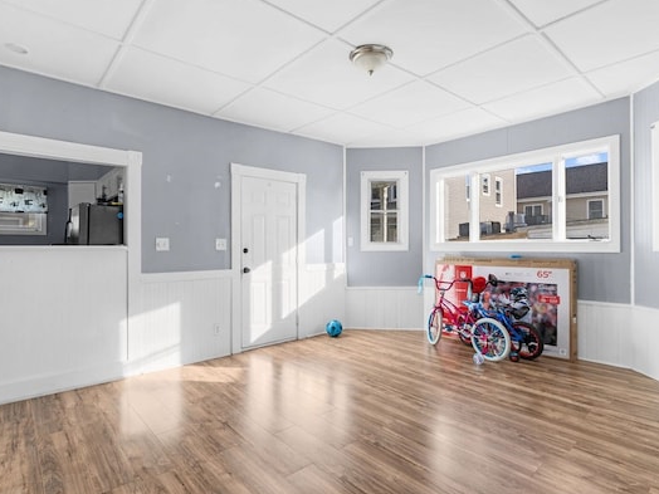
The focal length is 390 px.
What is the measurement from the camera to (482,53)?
303cm

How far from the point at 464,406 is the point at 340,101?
10.1 ft

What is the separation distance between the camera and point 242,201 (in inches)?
182

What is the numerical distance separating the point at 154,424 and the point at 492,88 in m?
4.07

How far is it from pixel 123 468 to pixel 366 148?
4.88m

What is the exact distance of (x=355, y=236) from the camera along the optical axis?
19.1 ft

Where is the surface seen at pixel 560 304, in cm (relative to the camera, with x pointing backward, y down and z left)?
(-428, 64, -254)

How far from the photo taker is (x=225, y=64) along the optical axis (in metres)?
3.17

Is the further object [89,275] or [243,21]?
[89,275]

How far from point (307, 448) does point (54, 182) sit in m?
5.22

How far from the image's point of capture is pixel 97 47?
113 inches

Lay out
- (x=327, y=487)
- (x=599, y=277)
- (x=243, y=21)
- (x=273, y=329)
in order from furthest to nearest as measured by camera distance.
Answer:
(x=273, y=329), (x=599, y=277), (x=243, y=21), (x=327, y=487)

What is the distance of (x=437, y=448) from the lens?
239 cm

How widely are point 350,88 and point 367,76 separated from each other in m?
0.30

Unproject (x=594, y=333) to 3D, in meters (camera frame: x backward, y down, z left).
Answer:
(-4.19, 0.94, -2.85)

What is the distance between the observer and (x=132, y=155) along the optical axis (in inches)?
148

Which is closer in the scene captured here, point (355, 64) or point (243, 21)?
point (243, 21)

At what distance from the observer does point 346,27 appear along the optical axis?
8.64 ft

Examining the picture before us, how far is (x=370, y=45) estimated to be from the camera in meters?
2.88

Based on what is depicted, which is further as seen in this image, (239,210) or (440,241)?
(440,241)

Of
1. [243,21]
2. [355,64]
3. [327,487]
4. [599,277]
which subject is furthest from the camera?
[599,277]

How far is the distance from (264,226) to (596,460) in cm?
383

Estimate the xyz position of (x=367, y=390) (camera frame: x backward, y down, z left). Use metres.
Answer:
(-3.37, 1.26, -0.33)
